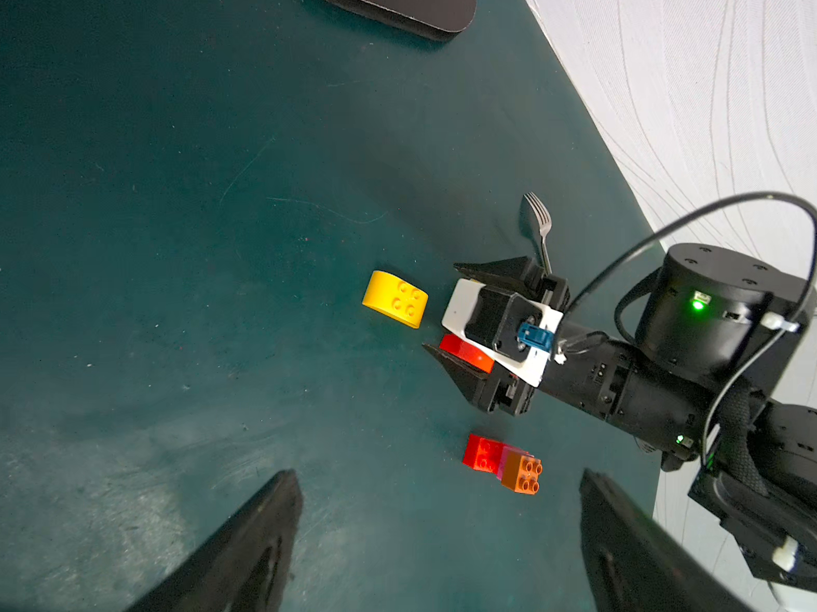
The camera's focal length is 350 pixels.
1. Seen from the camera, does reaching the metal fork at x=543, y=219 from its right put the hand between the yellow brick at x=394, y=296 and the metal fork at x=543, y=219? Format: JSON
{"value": "no"}
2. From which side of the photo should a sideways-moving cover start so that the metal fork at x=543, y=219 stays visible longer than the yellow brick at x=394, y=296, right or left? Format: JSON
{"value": "left"}
